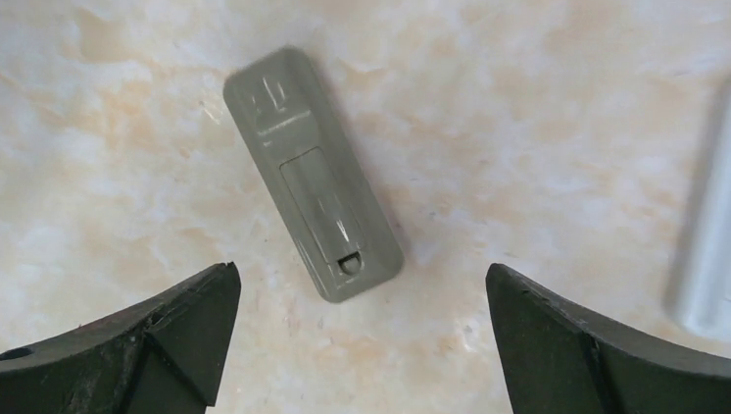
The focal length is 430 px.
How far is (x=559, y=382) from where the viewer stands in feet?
0.301

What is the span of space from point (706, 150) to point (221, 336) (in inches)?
9.83

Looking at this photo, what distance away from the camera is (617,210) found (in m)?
0.224

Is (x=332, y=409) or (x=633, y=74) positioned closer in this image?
(x=633, y=74)

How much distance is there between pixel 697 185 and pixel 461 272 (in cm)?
13.2

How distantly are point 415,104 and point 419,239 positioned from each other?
73mm

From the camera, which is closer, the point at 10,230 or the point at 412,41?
the point at 412,41

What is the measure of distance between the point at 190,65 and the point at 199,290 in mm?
168

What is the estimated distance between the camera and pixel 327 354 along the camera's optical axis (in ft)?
0.794

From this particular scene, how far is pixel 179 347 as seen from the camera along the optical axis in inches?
4.04

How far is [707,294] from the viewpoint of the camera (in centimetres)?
20.5

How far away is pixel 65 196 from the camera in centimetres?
24.8

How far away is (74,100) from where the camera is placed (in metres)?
0.243

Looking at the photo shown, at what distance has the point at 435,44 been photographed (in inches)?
8.88

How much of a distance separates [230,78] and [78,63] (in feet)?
0.308

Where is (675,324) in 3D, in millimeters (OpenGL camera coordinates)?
(169, -64, -225)

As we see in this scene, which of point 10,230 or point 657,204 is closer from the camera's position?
point 657,204

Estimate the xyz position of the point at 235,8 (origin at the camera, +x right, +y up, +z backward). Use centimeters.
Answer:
(-7.1, 10.8, -23.3)

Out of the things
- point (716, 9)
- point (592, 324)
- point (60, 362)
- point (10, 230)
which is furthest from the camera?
point (10, 230)

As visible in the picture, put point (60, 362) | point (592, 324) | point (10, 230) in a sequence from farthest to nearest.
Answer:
point (10, 230), point (592, 324), point (60, 362)

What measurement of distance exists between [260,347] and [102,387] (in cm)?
18.0

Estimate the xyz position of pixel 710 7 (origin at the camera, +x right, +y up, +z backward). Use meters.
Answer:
(0.176, 0.102, -0.213)

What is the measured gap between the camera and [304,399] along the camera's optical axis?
0.245 metres
